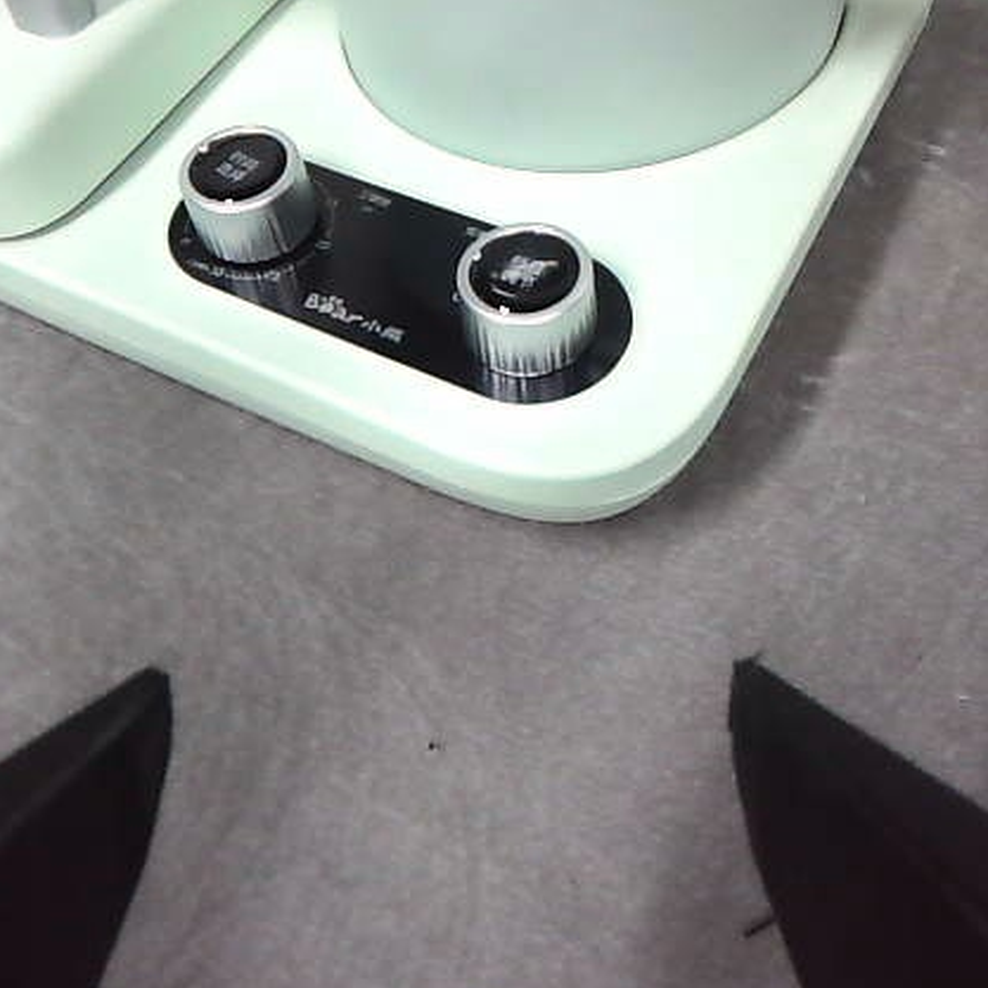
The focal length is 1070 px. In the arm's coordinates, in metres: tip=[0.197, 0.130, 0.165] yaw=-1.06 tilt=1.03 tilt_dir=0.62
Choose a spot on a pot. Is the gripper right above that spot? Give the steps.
Pot: pixel (536, 22)
Spot straight below the gripper: (560, 972)
Offset right in the picture ≈ 0.015 m (measured parallel to the ground, though from here the point appears left of the landing spot)
Offset up in the picture ≈ 0.186 m
Picture right, in the arm's axes = (cos(yaw), sin(yaw)) = (cos(-1.06), sin(-1.06)) = (0.489, -0.872)
Picture up, in the arm's axes = (-sin(yaw), cos(yaw)) = (0.872, 0.489)
Move = offset right × picture right + offset up × picture up = 0.015 × (0.489, -0.872) + 0.186 × (0.872, 0.489) = (0.170, 0.078) m
Goal = tip + move = (0.197, 0.130) + (0.170, 0.078) = (0.367, 0.208) m
Length of the move = √(0.170² + 0.078²) = 0.187 m
Lined up (within 0.02 m)? 0.187 ≥ 0.02, so no
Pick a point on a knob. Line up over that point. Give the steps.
Knob: pixel (247, 188)
Spot straight below the gripper: (560, 972)
Offset right in the picture ≈ -0.064 m
Offset up in the picture ≈ 0.174 m
Picture right, in the arm's axes = (cos(yaw), sin(yaw)) = (cos(-1.06), sin(-1.06)) = (0.489, -0.872)
Picture up, in the arm's axes = (-sin(yaw), cos(yaw)) = (0.872, 0.489)
Move = offset right × picture right + offset up × picture up = -0.064 × (0.489, -0.872) + 0.174 × (0.872, 0.489) = (0.120, 0.141) m
Goal = tip + move = (0.197, 0.130) + (0.120, 0.141) = (0.317, 0.271) m
Length of the move = √(0.120² + 0.141²) = 0.185 m
Lined up already (within 0.02 m)? 0.185 ≥ 0.02, so no
